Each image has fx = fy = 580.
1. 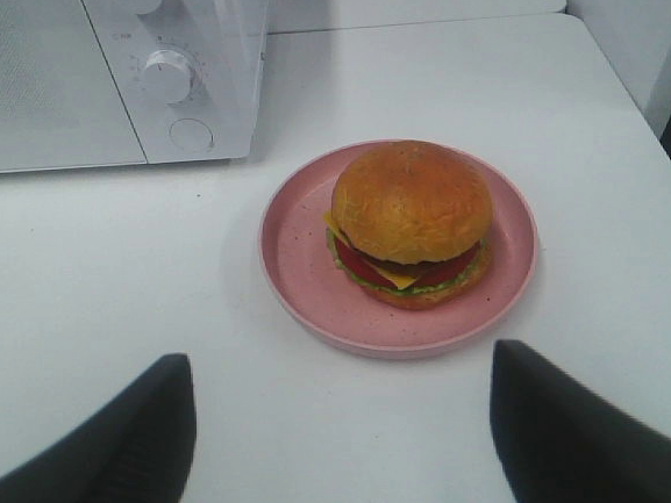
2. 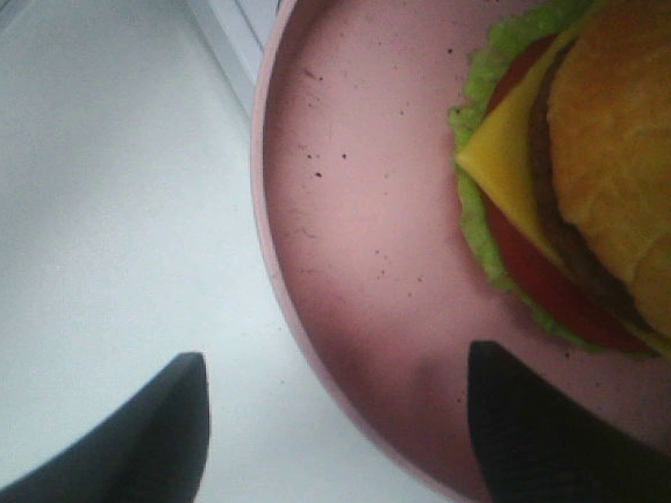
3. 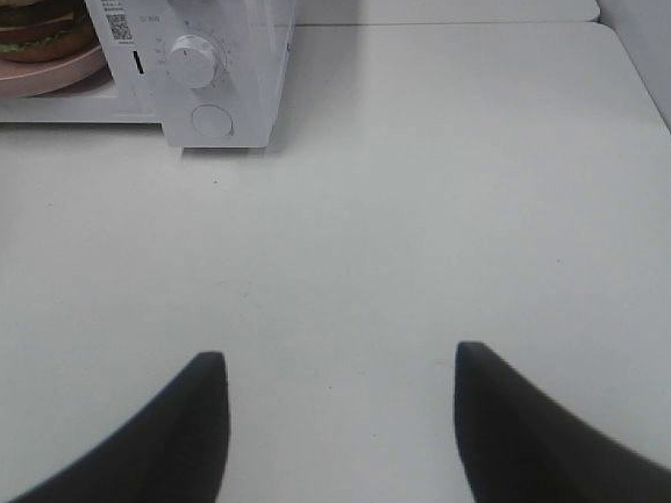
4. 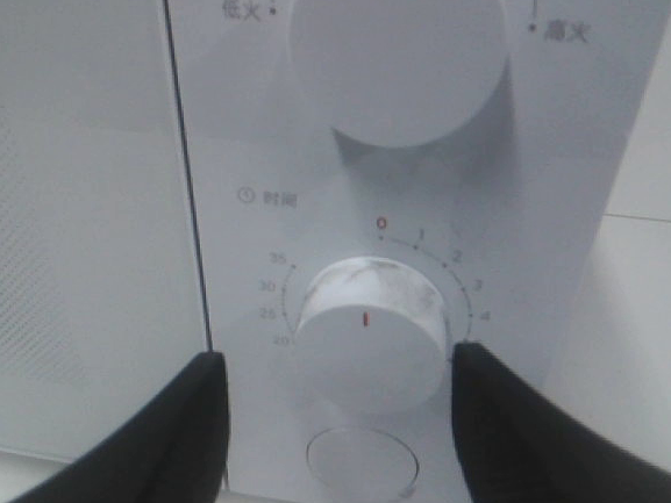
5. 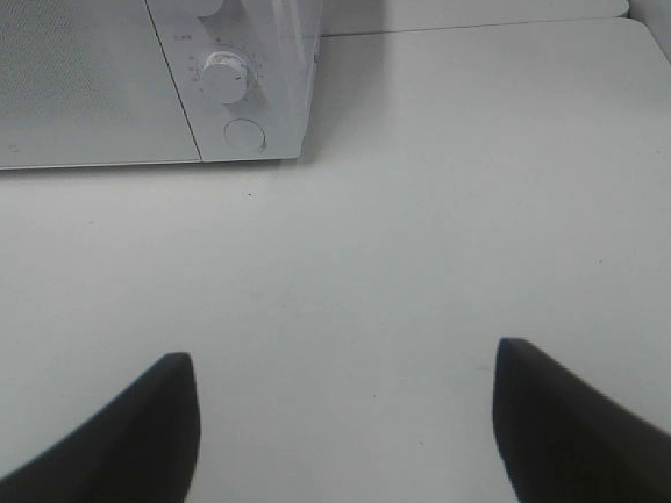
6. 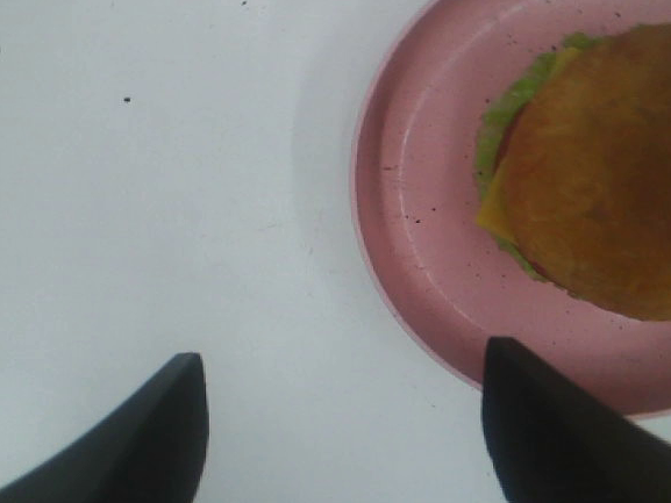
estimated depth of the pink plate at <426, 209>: 28.6 centimetres
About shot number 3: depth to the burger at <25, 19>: 47.8 centimetres
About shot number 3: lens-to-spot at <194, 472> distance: 9.5 centimetres
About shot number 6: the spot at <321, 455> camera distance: 31.5 centimetres
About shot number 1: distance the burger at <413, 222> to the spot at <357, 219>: 3.8 centimetres
